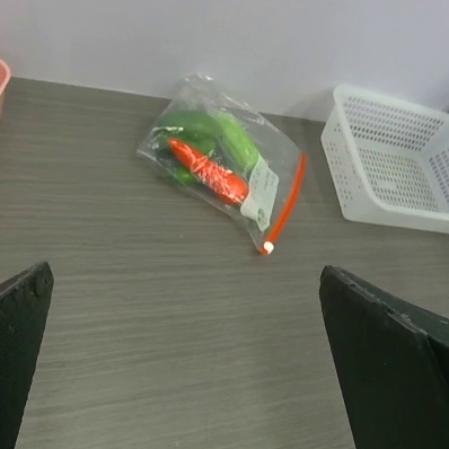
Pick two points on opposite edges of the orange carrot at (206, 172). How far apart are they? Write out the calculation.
Real span ≈ 12.5 cm
Endpoints: (172, 150), (245, 197)
Span in pixels = sqrt((245 - 172)^2 + (197 - 150)^2) = 87 px
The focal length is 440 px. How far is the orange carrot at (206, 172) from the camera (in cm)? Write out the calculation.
Distance = focal length * real span / span in pixels = 440 * 12.5 / 87 = 63.2 cm
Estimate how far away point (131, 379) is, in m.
0.506
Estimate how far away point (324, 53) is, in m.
0.728
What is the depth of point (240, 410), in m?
0.538
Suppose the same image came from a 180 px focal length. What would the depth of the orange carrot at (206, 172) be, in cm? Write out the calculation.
Distance = focal length * real span / span in pixels = 180 * 12.5 / 87 = 25.9 cm
